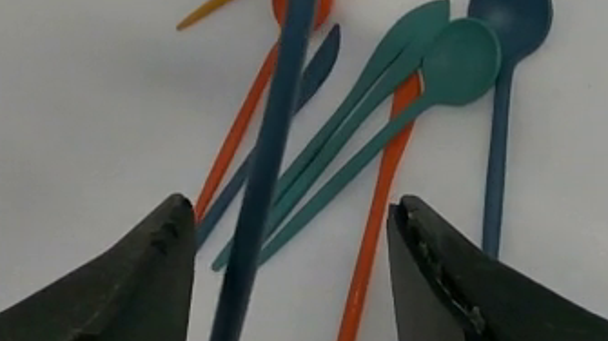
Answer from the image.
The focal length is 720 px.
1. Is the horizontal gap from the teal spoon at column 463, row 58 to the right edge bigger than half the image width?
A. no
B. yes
A. no
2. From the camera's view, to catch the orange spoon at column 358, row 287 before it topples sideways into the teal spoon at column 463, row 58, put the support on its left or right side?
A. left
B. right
B. right
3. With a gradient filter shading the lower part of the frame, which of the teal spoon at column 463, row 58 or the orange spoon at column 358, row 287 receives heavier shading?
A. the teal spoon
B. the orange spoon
B. the orange spoon
